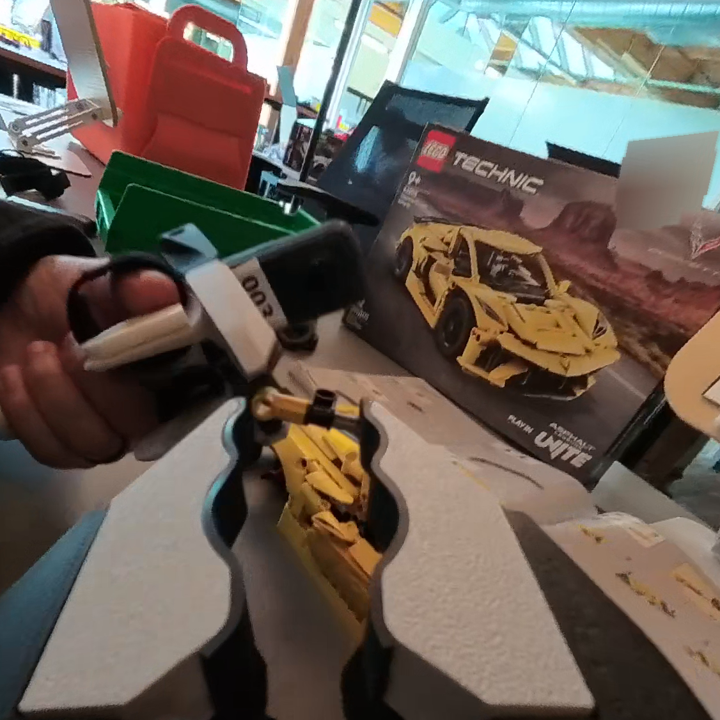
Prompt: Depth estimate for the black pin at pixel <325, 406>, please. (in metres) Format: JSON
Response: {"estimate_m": 0.148}

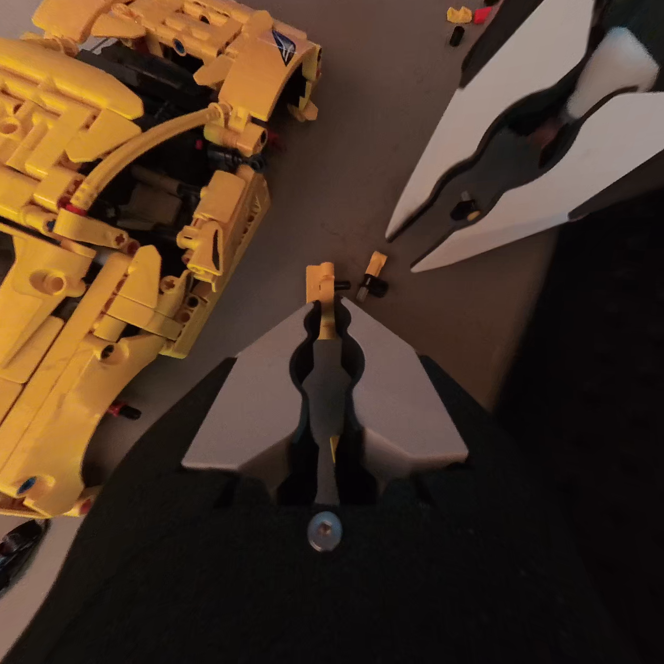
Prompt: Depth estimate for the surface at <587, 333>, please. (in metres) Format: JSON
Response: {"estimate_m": 0.146}

